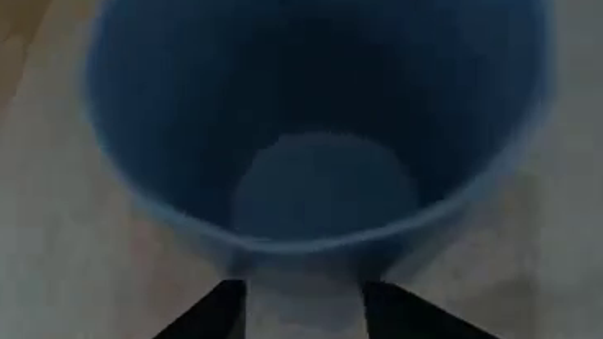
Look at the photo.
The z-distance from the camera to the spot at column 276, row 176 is 0.188 m.
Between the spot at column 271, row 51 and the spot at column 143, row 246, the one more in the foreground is the spot at column 271, row 51.
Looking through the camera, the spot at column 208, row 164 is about 0.166 m away.
